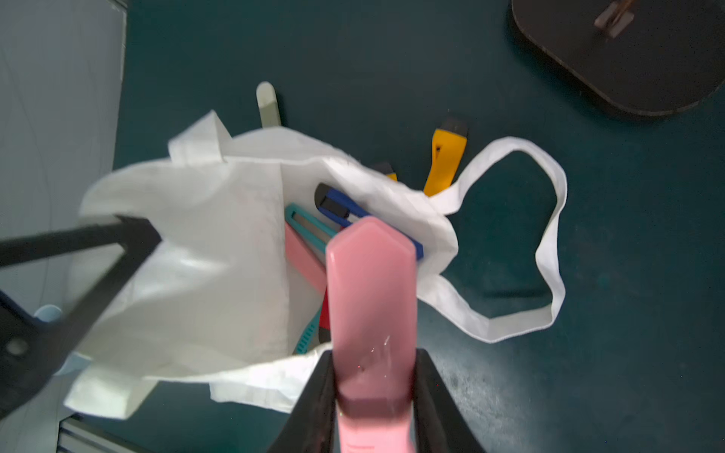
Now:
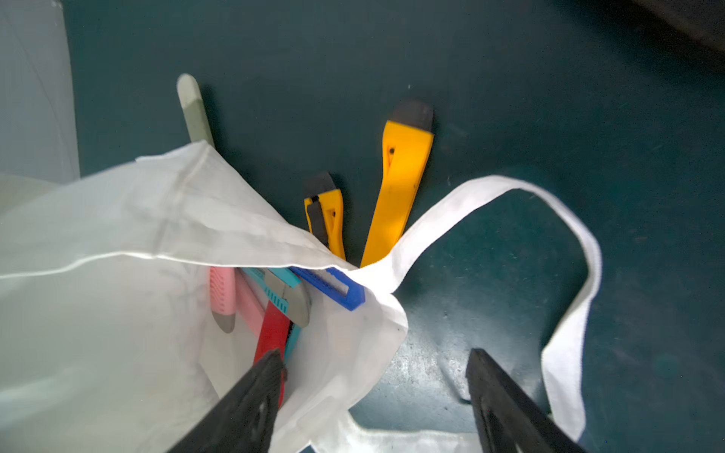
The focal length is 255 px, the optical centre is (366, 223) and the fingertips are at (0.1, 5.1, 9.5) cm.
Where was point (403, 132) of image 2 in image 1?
[447, 136]
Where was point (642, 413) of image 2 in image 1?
[592, 310]
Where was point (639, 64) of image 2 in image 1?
[580, 110]
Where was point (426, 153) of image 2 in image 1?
[462, 150]
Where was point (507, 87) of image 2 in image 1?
[511, 116]
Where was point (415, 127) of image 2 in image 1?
[456, 133]
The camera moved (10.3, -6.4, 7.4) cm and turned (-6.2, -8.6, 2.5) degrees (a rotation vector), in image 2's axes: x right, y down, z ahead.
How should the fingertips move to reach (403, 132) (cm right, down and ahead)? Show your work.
Same point in image 1: (447, 136)
Lens distortion: small
Corrected for the turn = (447, 136) rotated by (6.2, 8.6, -2.5) degrees = (492, 92)
Parallax in x = 492 - 403 = 89 px
Pixels from centre = 492 - 366 = 126 px
Depth = (focal length * move right - pixels from centre * move ahead) / parallax = (255 * 10.3 - 126 * 7.4) / 89 = (2626.5 - 932.4) / 89 = 1694.1 / 89 = 19.0 cm
Right of the camera ~ 2.8 cm
Down from the camera ~ -6.3 cm
From the fingertips = (right, down, depth) - fingertips = (2.8, -6.3, 19.0) - (0.1, 5.1, 9.5) = (2.7, -11.4, 9.5) cm
Between the fingers? no
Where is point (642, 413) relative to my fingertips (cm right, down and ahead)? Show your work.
Same point in image 1: (592, 310)
Lens distortion: small
Corrected for the turn = (592, 310) rotated by (6.2, 8.6, -2.5) degrees = (666, 280)
Parallax in y = 280 - 413 = -133 px
Pixels from centre = 280 - 223 = 57 px
Depth = (focal length * move down - pixels from centre * move ahead) / parallax = (255 * (-6.4) - 57 * 7.4) / (-133) = (-1632 - 421.8) / (-133) = -2053.8 / (-133) = 15.4 cm
Right of the camera ~ 16.8 cm
Down from the camera ~ 10.9 cm
From the fingertips = (right, down, depth) - fingertips = (16.8, 10.9, 15.4) - (0.1, 5.1, 9.5) = (16.7, 5.8, 5.9) cm
Between the fingers? no
